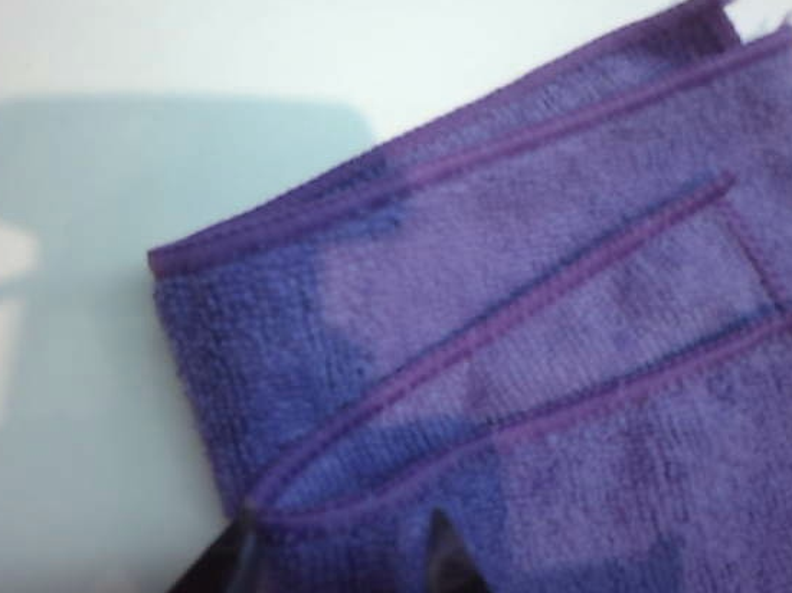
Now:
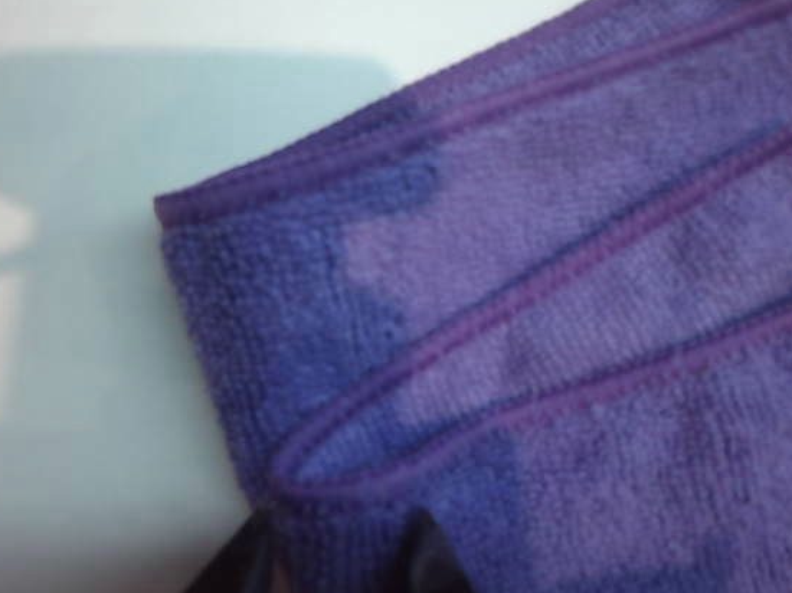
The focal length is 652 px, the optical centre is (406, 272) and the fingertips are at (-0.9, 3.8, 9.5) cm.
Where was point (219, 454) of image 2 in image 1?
[206, 484]
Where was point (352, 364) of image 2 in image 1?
[327, 400]
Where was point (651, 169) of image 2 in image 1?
[595, 218]
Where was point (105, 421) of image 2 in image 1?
[98, 446]
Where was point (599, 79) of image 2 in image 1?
[545, 141]
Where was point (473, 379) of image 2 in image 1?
[438, 412]
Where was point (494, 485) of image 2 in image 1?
[461, 512]
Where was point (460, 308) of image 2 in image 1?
[425, 347]
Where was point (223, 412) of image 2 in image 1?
[210, 446]
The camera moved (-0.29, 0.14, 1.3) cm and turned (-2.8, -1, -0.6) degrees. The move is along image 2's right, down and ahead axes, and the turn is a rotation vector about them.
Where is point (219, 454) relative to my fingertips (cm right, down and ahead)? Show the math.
In image 1: (206, 484)
Lens distortion: small
With the camera's turn undone = (206, 484) rotated by (2.8, 1, 0.6) degrees = (219, 446)
Parallax in y = 446 − 454 = -8 px, too small to triangulate
Depth by eye ≈ 12.1 cm
Right of the camera = (x − centre x) × depth / focal length = (219 − 406) × 12.1 / 652 = -3.5 cm
Down from the camera = (y − centre y) × depth / focal length = (454 − 272) × 12.1 / 652 = 3.4 cm
Offset = (right, down, depth) − fingertips = (-3.5, 3.4, 12.1) − (-0.9, 3.8, 9.5) = (-2.6, -0.4, 2.6) cm
Between the fingers? no
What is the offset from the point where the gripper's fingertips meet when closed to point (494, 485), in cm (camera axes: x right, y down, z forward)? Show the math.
In image 1: (461, 512)
Lens distortion: small
With the camera's turn undone = (461, 512) rotated by (2.8, 1, 0.6) degrees = (469, 477)
Parallax in x = 469 − 494 = -25 px
Pixels from centre = 469 − 406 = 63 px
Depth = (focal length × move right − pixels from centre × move ahead) / parallax = (652 × (-0.29) − 63 × 1.3) / (-25) = (-189.08 − 81.9) / (-25) = -270.98 / (-25) = 10.8 cm
Right of the camera = (x − centre x) × depth / focal length = (494 − 406) × 10.8 / 652 = 1.5 cm
Down from the camera = (y − centre y) × depth / focal length = (485 − 272) × 10.8 / 652 = 3.5 cm
Offset = (right, down, depth) − fingertips = (1.5, 3.5, 10.8) − (-0.9, 3.8, 9.5) = (2.4, -0.3, 1.3) cm
Between the fingers? maybe
